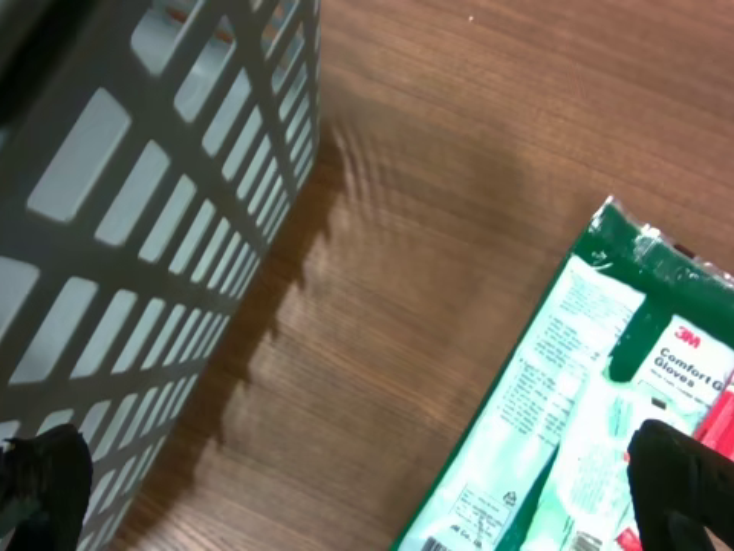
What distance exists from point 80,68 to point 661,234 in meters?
0.343

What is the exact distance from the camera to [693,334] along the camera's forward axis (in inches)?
12.20

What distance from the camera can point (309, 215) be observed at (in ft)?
1.125

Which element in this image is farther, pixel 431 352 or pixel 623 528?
pixel 431 352

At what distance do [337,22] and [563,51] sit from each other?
16.9 cm

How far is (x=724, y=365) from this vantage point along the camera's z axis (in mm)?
305

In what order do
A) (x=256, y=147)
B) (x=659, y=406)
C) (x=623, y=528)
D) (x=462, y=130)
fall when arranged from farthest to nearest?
(x=462, y=130) → (x=659, y=406) → (x=623, y=528) → (x=256, y=147)

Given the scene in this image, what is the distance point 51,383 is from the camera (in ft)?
0.459

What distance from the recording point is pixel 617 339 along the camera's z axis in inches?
12.24

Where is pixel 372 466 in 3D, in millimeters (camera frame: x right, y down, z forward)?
(3, 120, 312)

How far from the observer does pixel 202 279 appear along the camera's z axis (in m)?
0.235

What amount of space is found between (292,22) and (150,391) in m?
0.177

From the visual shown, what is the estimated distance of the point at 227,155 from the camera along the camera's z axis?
0.638 ft

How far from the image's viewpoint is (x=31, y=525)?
77 millimetres

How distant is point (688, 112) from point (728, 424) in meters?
0.215

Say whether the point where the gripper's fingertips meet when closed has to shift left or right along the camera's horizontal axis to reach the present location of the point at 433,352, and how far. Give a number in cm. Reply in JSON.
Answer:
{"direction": "right", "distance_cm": 4.3}

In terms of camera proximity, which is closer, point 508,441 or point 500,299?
point 508,441

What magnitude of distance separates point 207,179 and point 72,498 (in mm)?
128

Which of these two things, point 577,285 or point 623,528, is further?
point 577,285

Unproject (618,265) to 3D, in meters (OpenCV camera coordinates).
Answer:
(0.165, -0.006, 0.323)

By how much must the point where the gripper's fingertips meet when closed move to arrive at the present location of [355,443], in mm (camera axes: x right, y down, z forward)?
(-7, 72, 220)

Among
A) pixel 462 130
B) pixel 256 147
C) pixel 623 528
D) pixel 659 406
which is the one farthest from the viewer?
pixel 462 130

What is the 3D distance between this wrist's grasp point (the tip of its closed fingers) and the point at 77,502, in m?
0.051

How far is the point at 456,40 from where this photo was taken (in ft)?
1.198

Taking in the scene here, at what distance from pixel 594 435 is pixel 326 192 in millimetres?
225

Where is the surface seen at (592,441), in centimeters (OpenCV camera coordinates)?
(12.6, 9.3, 27.4)

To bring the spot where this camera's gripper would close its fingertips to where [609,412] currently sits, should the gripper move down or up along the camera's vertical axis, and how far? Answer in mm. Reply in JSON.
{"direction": "down", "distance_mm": 43}
